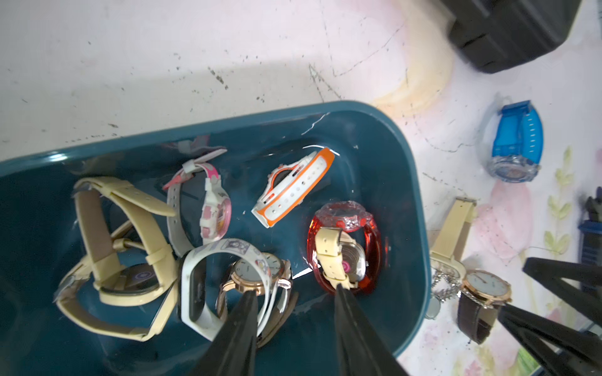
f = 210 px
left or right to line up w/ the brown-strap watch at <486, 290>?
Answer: Right
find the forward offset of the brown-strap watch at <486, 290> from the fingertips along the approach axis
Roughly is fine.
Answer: Approximately 0.09 meters
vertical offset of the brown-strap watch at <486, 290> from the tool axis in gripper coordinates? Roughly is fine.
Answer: 0.11 meters down
